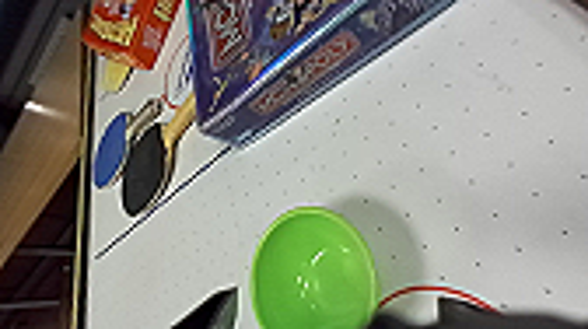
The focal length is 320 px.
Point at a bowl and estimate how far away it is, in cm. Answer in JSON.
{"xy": [313, 271], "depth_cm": 28.4}
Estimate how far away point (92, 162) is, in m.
0.728
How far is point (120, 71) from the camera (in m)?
0.743
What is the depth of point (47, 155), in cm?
109.6
